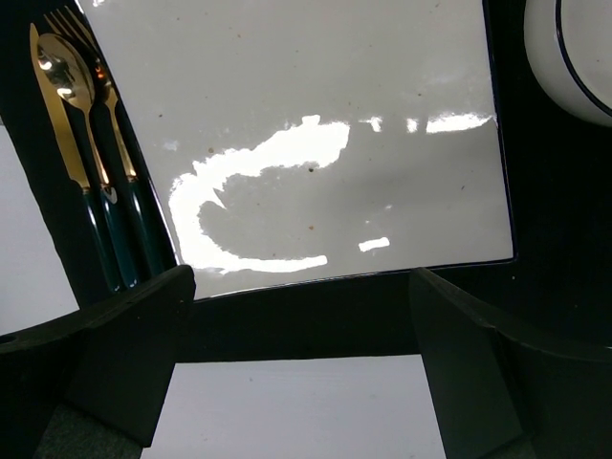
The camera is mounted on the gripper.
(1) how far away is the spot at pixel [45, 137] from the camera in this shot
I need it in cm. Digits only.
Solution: 27.4
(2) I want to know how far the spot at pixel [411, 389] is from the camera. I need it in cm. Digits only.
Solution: 27.4
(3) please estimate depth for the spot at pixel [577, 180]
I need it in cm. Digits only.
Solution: 19.6
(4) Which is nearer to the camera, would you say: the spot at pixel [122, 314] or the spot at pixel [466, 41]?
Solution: spot at pixel [122, 314]
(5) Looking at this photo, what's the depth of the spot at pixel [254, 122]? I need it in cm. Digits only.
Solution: 22.6
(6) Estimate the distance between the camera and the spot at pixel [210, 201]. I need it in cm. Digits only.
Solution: 24.7
